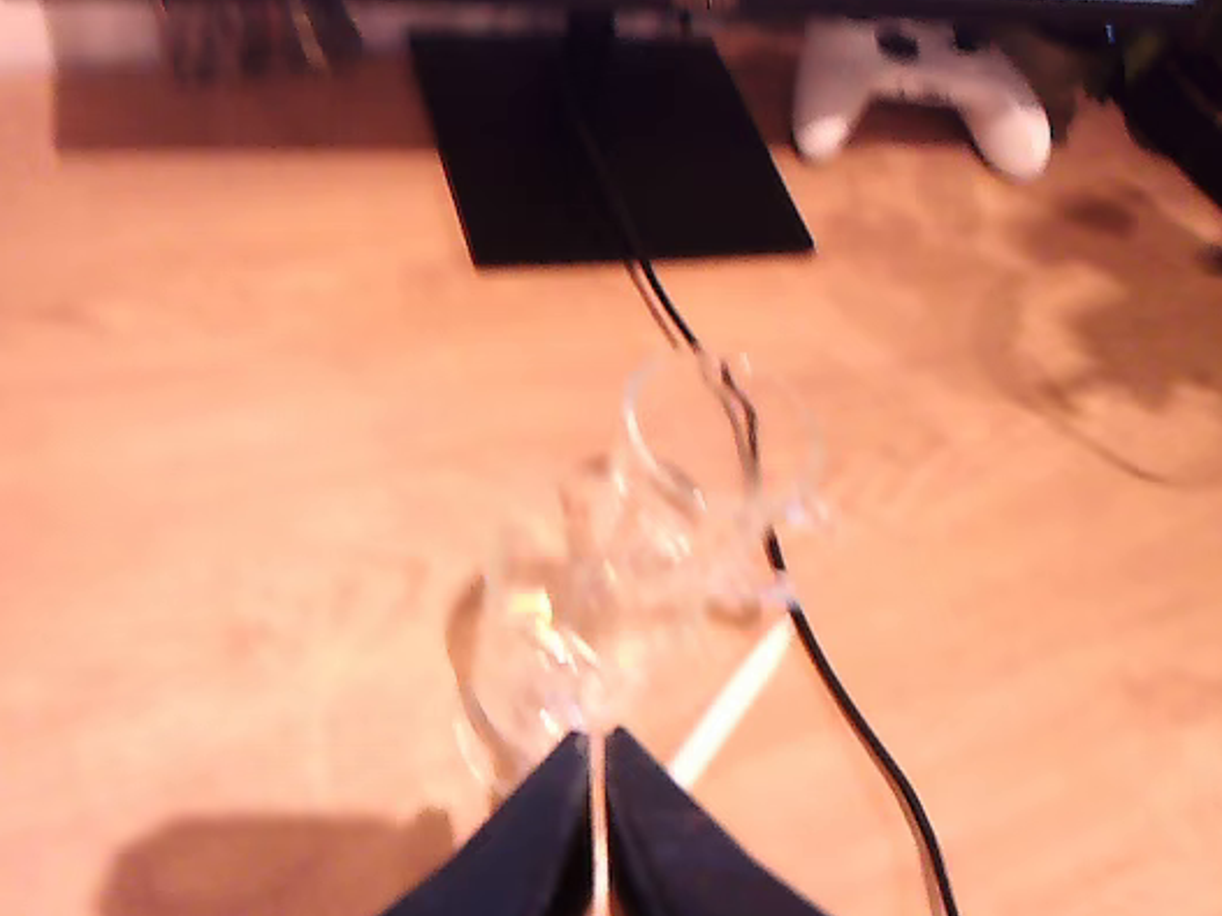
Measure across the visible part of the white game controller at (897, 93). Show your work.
Physical size ≈ 14.8 cm
Opposite edges: (795, 84), (1042, 107)
Apparent size = sqrt((1042 - 795)^2 + (107 - 84)^2) = 248 px
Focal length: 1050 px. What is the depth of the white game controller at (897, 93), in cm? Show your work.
Depth = focal length * physical size / apparent size = 1050 * 14.8 / 248 = 62.7 cm
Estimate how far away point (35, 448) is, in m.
0.404
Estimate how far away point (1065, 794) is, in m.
0.411
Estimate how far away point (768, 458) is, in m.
0.477
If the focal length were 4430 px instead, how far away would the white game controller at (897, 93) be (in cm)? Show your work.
Depth = focal length * physical size / apparent size = 4430 * 14.8 / 248 = 264.4 cm
